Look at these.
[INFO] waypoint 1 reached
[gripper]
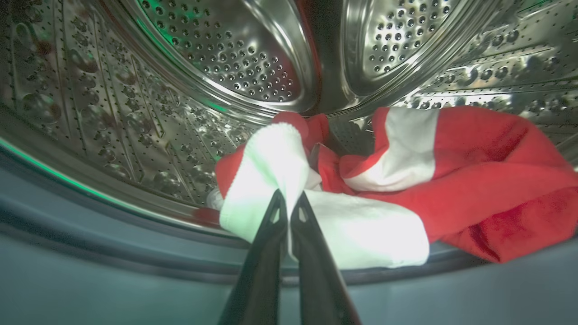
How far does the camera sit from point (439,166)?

about 11.5cm

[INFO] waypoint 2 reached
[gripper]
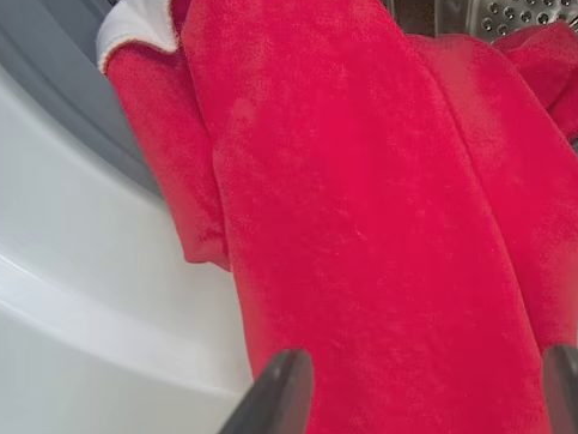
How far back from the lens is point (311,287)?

about 21.4cm

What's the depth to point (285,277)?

about 21.7cm

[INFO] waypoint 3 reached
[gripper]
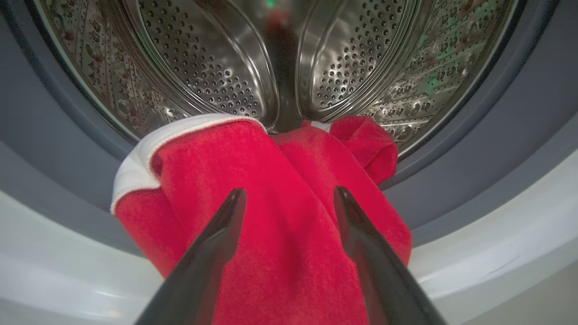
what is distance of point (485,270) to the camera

about 15.5cm

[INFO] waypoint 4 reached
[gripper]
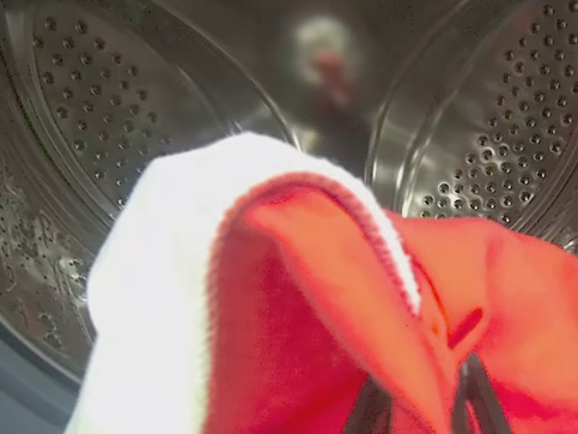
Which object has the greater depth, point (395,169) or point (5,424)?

point (395,169)

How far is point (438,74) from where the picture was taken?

about 44.1cm

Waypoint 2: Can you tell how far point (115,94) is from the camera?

about 23.6cm

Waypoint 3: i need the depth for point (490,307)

about 16.6cm

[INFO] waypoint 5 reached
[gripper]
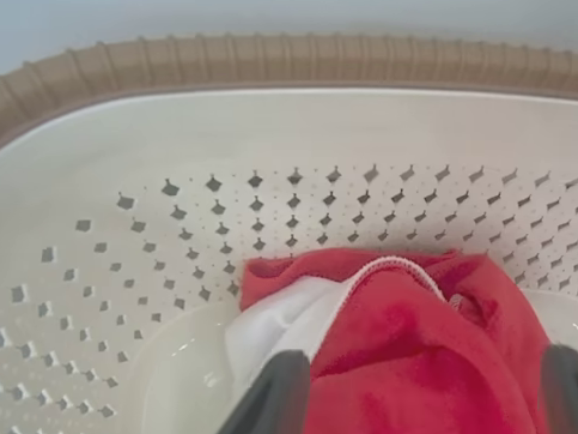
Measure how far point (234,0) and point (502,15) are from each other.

about 6.7cm

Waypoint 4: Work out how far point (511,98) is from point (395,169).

about 10.8cm

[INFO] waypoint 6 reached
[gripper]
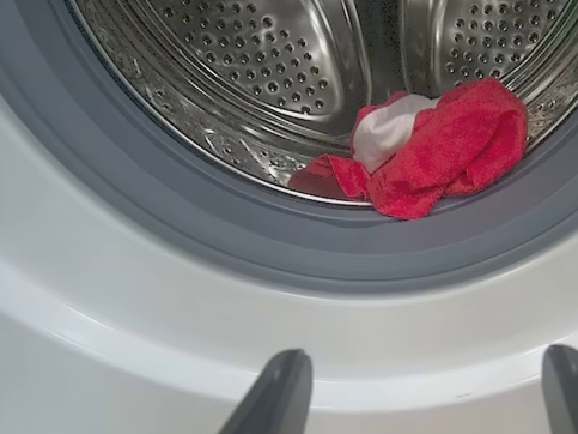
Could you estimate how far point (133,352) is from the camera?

about 34.4cm

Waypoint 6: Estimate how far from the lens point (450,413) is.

about 34.8cm

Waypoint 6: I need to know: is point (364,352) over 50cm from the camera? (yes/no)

no

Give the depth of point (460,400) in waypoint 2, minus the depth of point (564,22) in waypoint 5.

6.1cm

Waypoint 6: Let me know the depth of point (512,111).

about 32.7cm

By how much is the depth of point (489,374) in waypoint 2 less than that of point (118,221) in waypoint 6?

10.2cm

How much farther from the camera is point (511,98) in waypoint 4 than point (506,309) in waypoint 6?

12.3cm

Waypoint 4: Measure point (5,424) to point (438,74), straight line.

about 35.4cm

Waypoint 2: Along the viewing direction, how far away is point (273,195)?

about 21.2cm

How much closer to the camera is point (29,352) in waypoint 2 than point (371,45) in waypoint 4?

16.1cm

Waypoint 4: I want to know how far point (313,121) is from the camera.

about 47.4cm

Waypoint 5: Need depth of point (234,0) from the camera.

about 14.8cm

